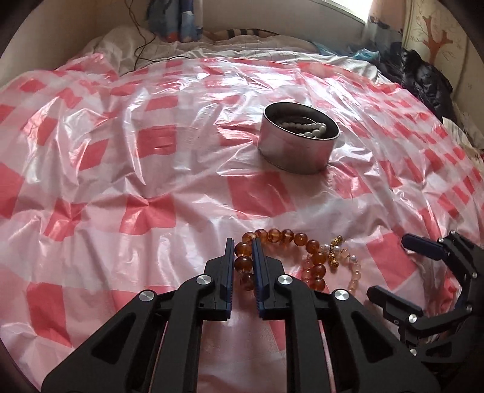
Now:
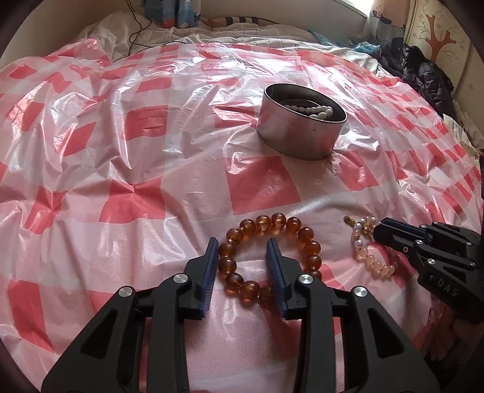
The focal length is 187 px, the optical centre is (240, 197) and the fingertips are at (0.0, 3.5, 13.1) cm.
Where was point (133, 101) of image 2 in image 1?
[143, 120]
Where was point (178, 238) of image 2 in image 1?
[190, 247]
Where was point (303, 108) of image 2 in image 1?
[300, 125]
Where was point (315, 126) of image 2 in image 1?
[309, 144]
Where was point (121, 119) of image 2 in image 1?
[133, 137]
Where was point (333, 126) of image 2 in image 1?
[326, 142]
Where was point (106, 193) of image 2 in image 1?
[124, 206]
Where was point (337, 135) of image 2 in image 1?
[331, 150]
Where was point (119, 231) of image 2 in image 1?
[137, 240]
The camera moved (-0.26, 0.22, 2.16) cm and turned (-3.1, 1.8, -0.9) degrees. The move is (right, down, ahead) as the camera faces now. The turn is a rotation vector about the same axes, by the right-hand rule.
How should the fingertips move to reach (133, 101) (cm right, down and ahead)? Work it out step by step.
Same point in image 1: (143, 120)
Lens distortion: too large to triangulate
Depth by eye ≈ 20.1 cm
Right of the camera ≈ -14.7 cm
Down from the camera ≈ -13.1 cm
Offset = (right, down, depth) − fingertips = (-14.7, -13.1, 20.1) − (0.0, 3.5, 13.1) = (-14.7, -16.6, 7.0) cm
Would closing now pinch that exact spot? no
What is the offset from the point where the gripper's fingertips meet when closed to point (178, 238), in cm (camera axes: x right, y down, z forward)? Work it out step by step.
Same point in image 1: (190, 247)
Lens distortion: small
With the camera's turn undone = (190, 247) rotated by (3.1, -1.8, 0.9) degrees = (184, 236)
Shift in x = 184 − 178 = 6 px, too small to triangulate
Depth by eye ≈ 11.5 cm
Right of the camera ≈ -4.0 cm
Down from the camera ≈ 2.7 cm
Offset = (right, down, depth) − fingertips = (-4.0, 2.7, 11.5) − (0.0, 3.5, 13.1) = (-4.0, -0.8, -1.6) cm
Would closing now pinch that exact spot? maybe
